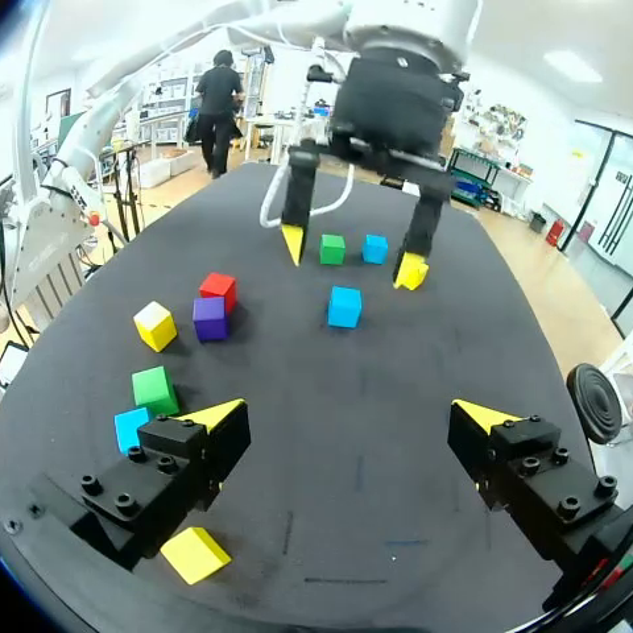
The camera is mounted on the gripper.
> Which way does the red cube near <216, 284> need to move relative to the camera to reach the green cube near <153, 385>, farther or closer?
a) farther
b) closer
b
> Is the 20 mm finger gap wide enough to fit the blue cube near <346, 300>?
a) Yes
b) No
b
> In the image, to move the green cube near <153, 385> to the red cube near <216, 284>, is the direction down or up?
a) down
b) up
b
